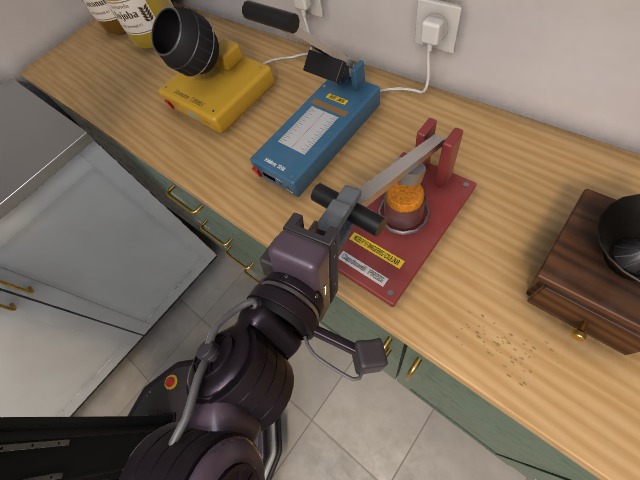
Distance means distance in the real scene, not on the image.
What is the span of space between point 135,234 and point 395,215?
989 millimetres

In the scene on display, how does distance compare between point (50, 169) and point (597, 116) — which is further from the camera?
point (50, 169)

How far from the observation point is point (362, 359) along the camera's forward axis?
0.893 feet

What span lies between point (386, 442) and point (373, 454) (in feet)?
0.200

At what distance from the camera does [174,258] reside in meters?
1.368

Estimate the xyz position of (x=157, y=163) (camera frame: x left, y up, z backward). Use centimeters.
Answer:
(37.6, 17.7, -77.3)

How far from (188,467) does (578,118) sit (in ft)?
2.473

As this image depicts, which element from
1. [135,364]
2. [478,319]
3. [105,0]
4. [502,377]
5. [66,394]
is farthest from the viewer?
[135,364]

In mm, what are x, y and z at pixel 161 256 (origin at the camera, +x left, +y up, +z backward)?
(620, -65, -1308)

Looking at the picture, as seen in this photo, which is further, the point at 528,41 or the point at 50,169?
the point at 50,169

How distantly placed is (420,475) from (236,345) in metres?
1.204

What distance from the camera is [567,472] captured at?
22.58 inches

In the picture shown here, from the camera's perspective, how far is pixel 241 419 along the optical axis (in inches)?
9.30

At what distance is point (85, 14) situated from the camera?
114.9 centimetres

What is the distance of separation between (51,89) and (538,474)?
165.8cm

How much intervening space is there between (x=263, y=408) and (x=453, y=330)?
1.133 feet

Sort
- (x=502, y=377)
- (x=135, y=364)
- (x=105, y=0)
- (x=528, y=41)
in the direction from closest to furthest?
(x=502, y=377), (x=528, y=41), (x=105, y=0), (x=135, y=364)

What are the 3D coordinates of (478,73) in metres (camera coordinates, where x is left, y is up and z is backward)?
(-0.306, 0.322, -0.646)

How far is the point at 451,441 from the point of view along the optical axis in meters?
1.158

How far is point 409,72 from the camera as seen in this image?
2.444ft

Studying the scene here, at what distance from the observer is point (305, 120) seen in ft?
2.235

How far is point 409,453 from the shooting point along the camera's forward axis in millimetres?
1164

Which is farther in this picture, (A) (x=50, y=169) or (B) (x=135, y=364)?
(B) (x=135, y=364)
